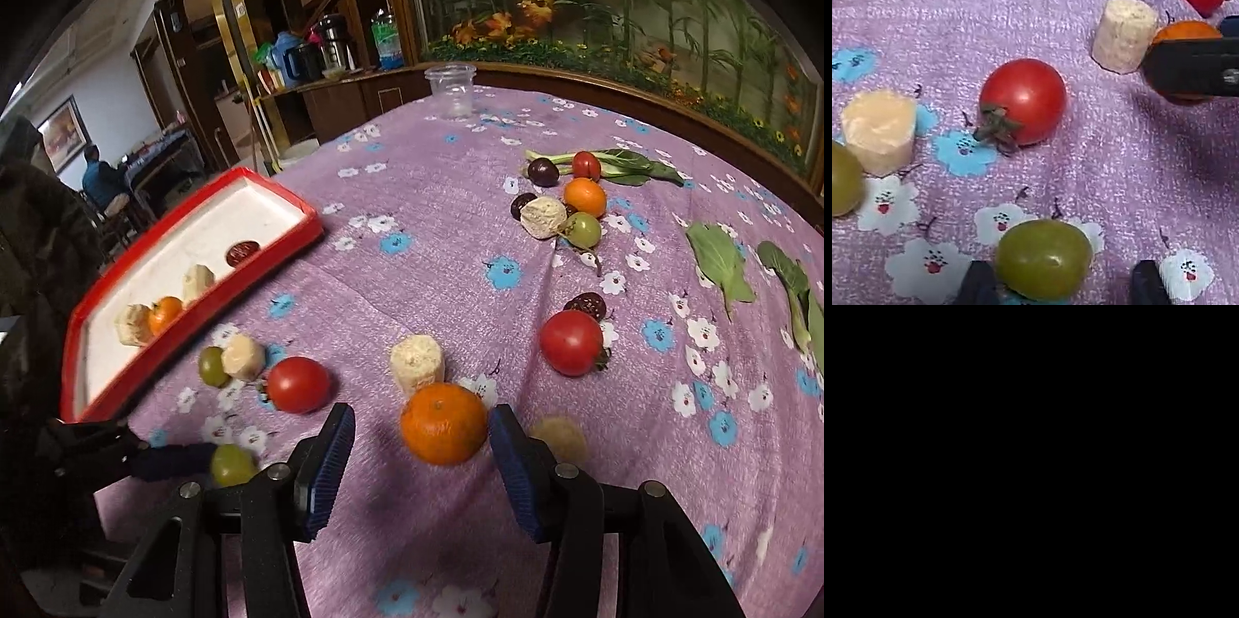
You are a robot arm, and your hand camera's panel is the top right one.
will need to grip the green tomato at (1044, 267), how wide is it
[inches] about 1 in
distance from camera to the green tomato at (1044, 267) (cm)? about 12 cm
